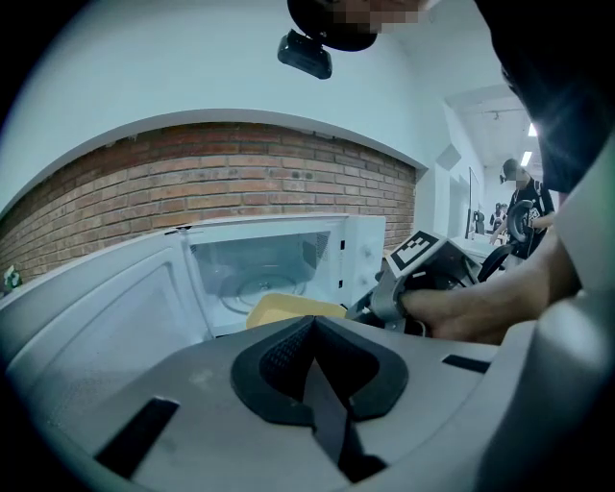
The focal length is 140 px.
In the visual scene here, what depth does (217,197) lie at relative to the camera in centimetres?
53.7

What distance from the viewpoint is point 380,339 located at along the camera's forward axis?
0.223ft

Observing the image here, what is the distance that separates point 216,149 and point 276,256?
1.720 ft

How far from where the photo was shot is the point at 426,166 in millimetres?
927

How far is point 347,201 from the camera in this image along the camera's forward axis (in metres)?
0.819

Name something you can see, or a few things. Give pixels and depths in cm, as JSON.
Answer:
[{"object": "brick wall", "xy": [222, 187], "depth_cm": 53.7}, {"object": "round turntable", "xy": [248, 285], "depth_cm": 41.8}]

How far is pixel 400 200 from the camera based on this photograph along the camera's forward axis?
1.036m

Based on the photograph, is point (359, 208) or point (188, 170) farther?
point (359, 208)

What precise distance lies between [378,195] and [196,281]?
1.051 metres

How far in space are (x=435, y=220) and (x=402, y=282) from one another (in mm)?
1354

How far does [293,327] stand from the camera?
8.9cm

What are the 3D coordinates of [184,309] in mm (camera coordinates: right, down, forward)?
(-198, 102, 176)

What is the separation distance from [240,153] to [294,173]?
0.262 meters

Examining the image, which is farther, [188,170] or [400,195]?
[400,195]

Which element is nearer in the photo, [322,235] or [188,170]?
[322,235]

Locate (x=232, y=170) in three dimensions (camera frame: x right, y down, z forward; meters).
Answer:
(-0.335, -0.322, 0.537)

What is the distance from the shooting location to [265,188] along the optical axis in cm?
61.6

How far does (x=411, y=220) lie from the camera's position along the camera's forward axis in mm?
1164
